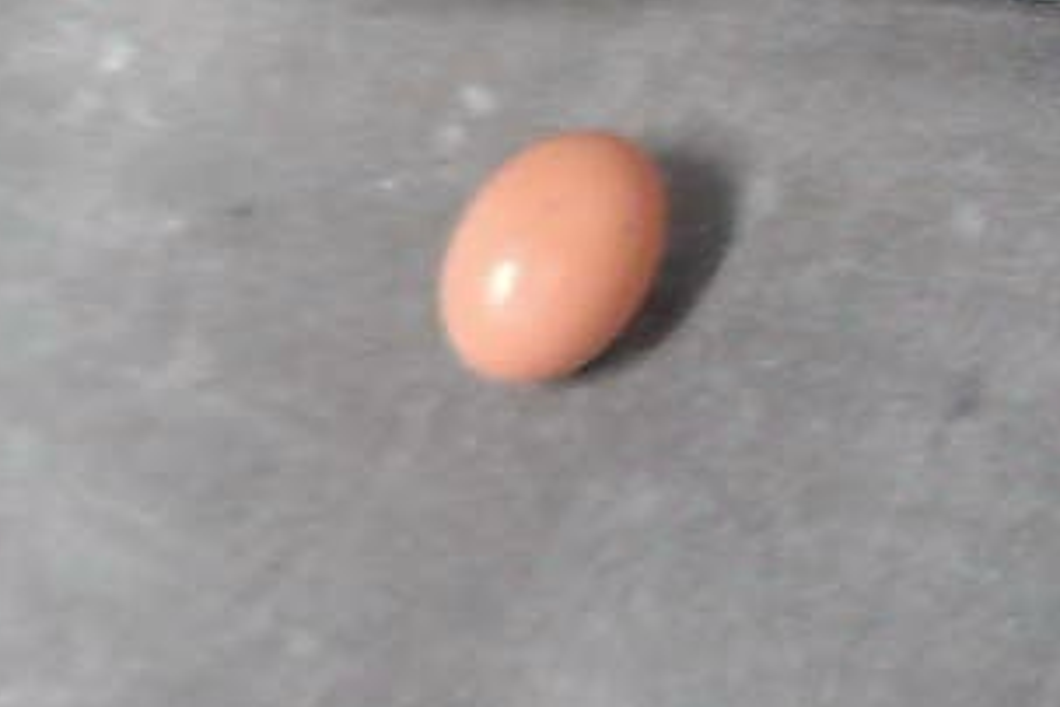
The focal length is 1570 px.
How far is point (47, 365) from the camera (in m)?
0.427
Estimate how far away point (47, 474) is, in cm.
41.1
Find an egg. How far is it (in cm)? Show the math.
Pixel: (557, 243)
Edge pixels: (554, 138), (554, 376)
Span in pixels = 376 − 138 = 238 px
Actual span ≈ 5.2 cm
Depth = focal length × actual span ÷ span in pixels = 1570 × 5.2 ÷ 238 = 34.3 cm
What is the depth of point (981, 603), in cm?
29.6
